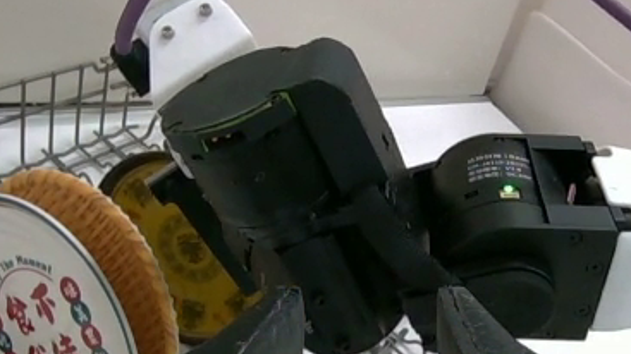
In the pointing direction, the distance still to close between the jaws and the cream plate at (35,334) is 11.9 centimeters.
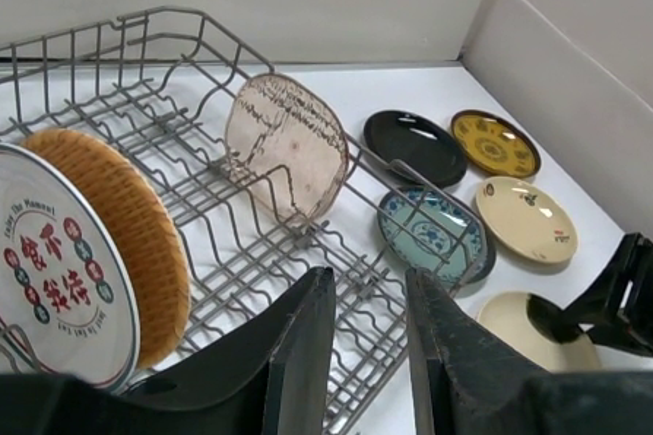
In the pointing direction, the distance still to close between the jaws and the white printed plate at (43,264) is 13.1 centimeters.
